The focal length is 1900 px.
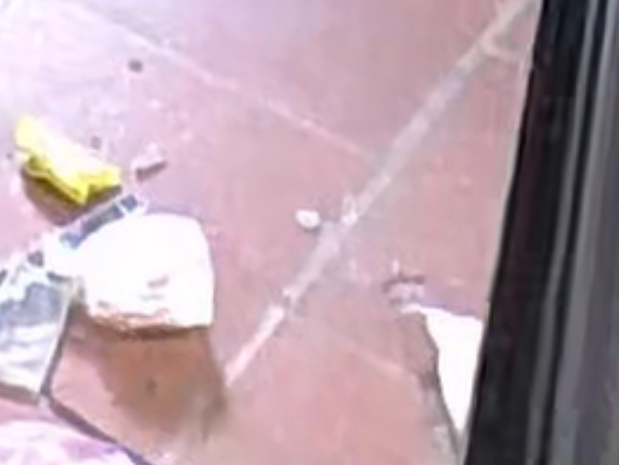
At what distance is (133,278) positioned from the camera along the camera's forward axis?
1646mm

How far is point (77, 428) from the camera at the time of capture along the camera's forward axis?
152.5 cm

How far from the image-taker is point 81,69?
71.38 inches

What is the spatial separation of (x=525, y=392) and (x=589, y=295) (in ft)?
0.10

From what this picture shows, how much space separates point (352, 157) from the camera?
5.992 feet

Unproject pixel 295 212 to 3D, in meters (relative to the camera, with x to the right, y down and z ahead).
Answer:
(-0.013, -0.019, 1.754)

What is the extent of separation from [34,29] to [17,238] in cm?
27.2

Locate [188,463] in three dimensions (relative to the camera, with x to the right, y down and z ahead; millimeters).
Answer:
(-102, 195, 1592)

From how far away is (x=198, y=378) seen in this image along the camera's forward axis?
1.62 m

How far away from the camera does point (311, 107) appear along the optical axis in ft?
6.09

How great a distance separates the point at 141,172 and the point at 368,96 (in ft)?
0.88

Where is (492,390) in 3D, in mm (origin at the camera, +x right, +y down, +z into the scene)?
(52, 45, 543)

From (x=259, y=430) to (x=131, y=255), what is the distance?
193mm

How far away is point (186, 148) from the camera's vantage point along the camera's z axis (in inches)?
69.66

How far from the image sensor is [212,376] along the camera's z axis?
1.63 meters

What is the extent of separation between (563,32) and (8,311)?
3.369 ft

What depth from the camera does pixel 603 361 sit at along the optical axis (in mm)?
508
